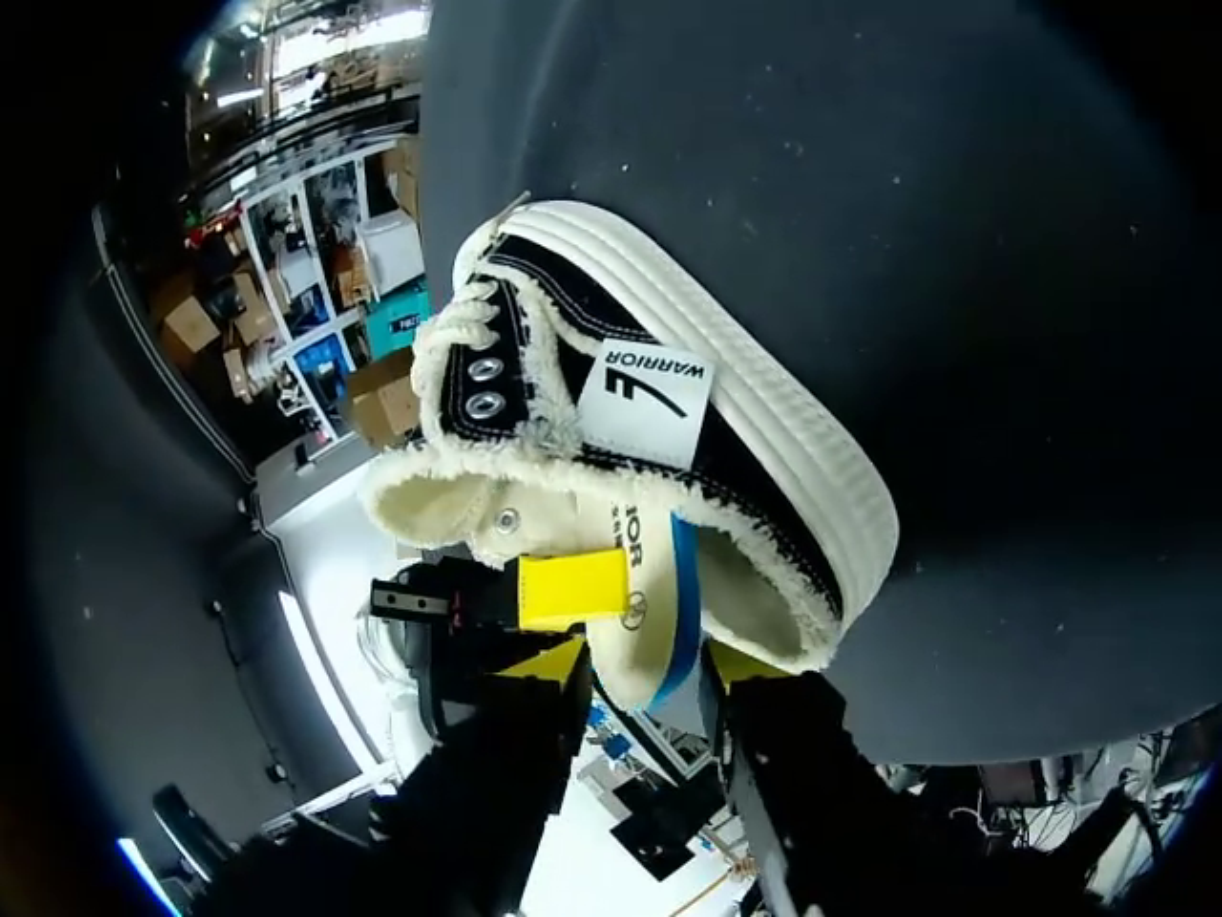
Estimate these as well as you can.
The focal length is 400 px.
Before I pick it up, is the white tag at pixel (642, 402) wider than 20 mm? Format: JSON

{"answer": true}

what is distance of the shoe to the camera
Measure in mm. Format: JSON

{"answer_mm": 95}

